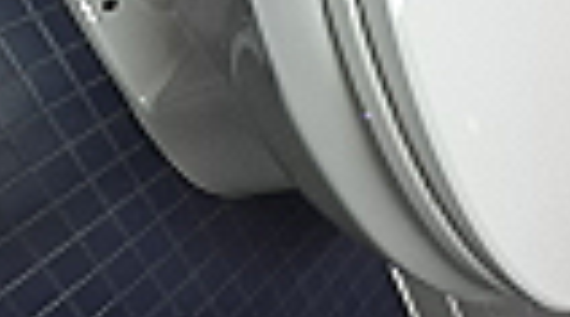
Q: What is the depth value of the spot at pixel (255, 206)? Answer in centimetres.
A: 76 cm.
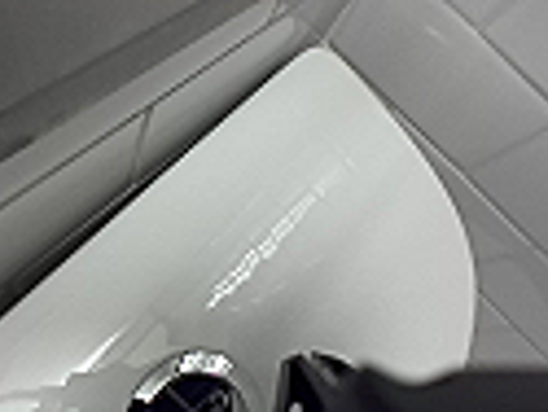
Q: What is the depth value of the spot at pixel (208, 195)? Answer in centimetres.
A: 21 cm.
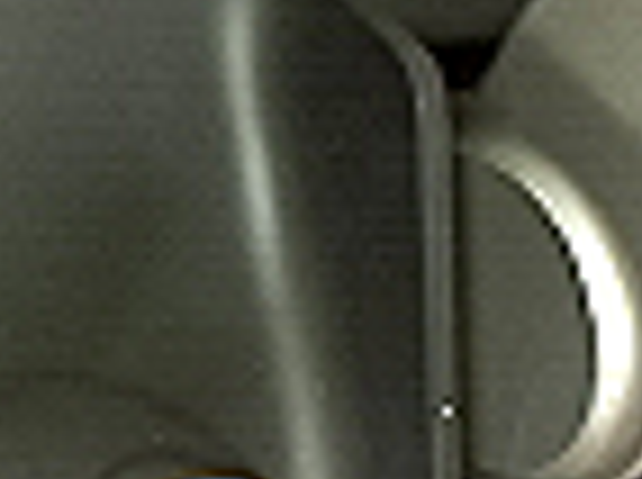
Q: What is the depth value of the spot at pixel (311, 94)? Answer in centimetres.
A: 23 cm.
